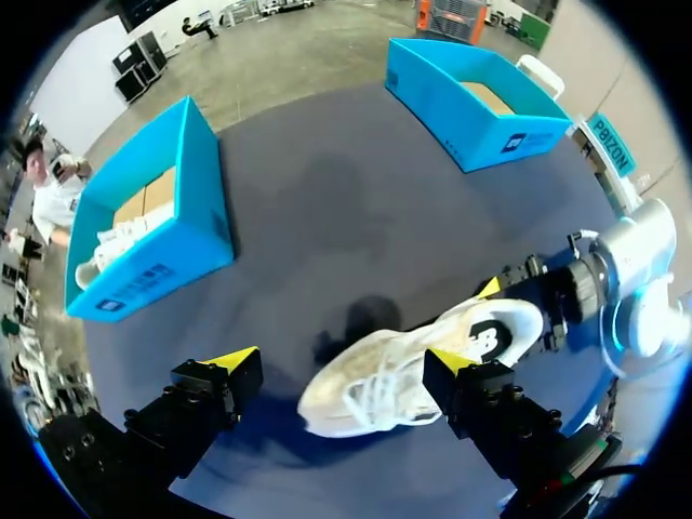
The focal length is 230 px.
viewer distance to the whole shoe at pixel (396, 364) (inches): 8
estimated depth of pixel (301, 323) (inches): 11
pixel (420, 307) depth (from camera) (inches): 11
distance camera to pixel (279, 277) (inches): 12
